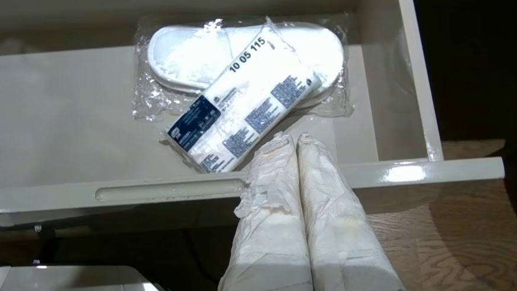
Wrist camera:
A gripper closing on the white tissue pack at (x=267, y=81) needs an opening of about 9.4 cm.
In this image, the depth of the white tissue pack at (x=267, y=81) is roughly 48.4 cm.
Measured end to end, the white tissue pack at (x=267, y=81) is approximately 19.3 cm.
